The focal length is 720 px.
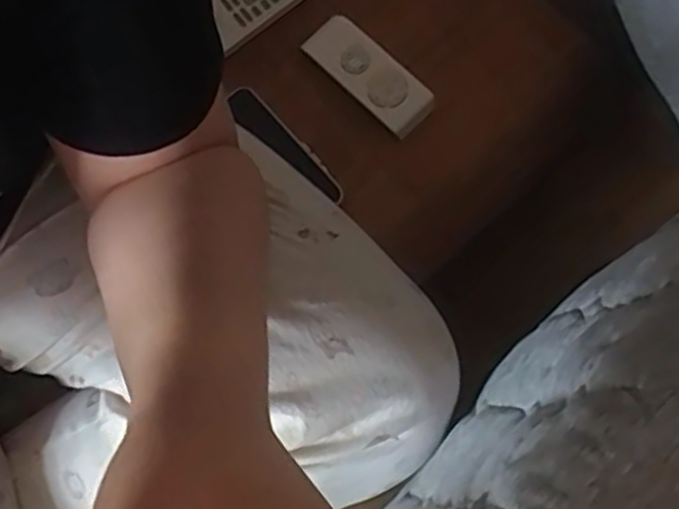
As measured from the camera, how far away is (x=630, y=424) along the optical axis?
261mm

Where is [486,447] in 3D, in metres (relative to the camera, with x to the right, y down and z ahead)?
(0.077, 0.101, 0.387)

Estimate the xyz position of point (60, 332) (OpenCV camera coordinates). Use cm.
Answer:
(-17.8, 5.0, 45.7)

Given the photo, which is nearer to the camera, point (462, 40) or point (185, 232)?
point (185, 232)

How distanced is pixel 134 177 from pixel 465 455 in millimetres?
235

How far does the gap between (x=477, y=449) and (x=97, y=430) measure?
240 mm

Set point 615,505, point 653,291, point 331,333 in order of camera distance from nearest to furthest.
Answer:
point 615,505 < point 653,291 < point 331,333

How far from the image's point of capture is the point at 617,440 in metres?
0.259

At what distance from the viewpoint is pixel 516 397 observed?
40.9 cm

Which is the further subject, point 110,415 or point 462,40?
point 462,40

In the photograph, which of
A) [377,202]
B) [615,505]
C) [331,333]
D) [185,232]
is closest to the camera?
[615,505]

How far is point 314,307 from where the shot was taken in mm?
426

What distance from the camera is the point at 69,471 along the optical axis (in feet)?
1.511

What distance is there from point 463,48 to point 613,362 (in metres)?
0.431

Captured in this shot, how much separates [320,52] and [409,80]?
3.36 inches

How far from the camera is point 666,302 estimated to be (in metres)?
0.314

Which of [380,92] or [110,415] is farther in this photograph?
[380,92]

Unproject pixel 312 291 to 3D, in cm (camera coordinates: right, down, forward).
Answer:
(-1.6, 2.2, 43.1)

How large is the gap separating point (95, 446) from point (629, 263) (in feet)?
1.112

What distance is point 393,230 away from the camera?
0.614 m

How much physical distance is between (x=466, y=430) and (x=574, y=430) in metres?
0.155

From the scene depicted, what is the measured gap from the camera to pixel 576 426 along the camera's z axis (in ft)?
0.916

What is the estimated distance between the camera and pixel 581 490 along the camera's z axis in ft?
0.835
